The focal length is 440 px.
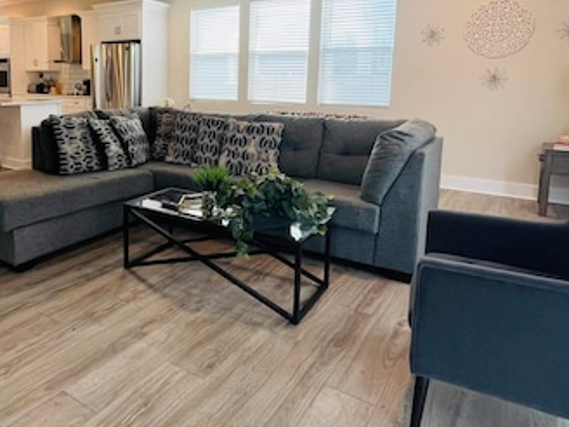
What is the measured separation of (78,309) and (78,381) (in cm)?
55

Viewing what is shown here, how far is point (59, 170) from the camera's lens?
3.06 meters

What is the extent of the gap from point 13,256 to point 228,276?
1.31 meters

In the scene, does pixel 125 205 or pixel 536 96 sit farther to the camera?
pixel 536 96

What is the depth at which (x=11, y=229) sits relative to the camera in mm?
2406

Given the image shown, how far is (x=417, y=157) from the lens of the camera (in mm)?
2946

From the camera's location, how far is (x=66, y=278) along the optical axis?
2.56m

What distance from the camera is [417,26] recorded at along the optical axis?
519 cm

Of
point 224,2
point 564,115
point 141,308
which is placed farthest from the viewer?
point 224,2

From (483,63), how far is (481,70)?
0.24ft

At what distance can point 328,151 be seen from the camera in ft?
11.8

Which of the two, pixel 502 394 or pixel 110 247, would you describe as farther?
pixel 110 247

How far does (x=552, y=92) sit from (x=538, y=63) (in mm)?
316

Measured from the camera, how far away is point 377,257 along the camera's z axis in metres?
3.08

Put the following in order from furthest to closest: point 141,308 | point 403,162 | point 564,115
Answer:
point 564,115
point 403,162
point 141,308

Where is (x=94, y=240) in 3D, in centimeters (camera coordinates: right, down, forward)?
(-142, 20, 315)

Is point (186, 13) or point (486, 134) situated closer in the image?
point (486, 134)

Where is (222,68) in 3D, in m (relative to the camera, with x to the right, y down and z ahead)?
(-0.93, -2.17, 6.33)

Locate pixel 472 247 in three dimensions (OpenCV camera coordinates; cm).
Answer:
(79, 12, 228)

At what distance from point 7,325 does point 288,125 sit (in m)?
2.52

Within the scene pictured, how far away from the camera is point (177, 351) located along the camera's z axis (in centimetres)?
207

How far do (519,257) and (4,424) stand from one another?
215 cm

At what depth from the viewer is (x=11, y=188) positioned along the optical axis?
2.56 meters
